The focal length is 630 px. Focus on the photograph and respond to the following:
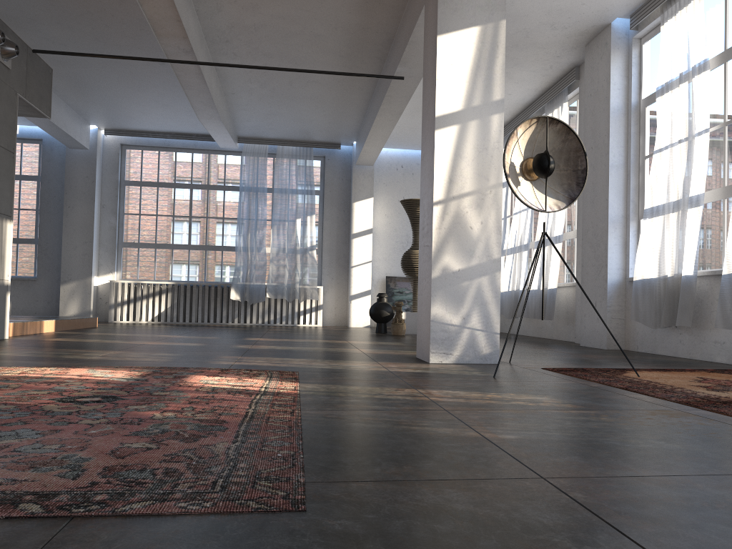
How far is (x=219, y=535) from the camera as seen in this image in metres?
1.21

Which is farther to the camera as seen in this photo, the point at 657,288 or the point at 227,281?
the point at 227,281

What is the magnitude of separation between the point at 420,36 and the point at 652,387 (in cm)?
490

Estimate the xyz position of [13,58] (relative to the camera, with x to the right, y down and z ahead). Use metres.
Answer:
(-4.14, -2.51, 6.91)

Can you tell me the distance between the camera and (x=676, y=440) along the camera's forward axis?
2.22 meters

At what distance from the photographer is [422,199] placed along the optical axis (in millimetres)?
5642

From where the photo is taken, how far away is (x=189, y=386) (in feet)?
10.7

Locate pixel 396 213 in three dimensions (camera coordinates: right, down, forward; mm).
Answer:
(75, -1679, 14182)

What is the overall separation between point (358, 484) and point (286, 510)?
0.26m

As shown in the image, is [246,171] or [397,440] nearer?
[397,440]

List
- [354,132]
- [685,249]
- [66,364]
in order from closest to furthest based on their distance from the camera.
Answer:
[66,364]
[685,249]
[354,132]

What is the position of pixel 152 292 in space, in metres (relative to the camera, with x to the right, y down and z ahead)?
(-4.95, 0.09, 13.03)

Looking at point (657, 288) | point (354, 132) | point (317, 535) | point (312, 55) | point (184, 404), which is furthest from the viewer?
point (354, 132)

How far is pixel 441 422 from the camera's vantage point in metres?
2.48

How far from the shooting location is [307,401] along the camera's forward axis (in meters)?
2.93

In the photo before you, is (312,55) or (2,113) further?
(312,55)

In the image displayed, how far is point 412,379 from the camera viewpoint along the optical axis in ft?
12.8

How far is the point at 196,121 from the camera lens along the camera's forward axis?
40.5 ft

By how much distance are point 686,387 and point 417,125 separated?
9.31 meters

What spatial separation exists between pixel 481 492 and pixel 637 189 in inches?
270

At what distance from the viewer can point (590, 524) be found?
1327 mm

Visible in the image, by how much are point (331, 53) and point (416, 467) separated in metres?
8.07

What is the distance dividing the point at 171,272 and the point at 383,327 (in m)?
5.27
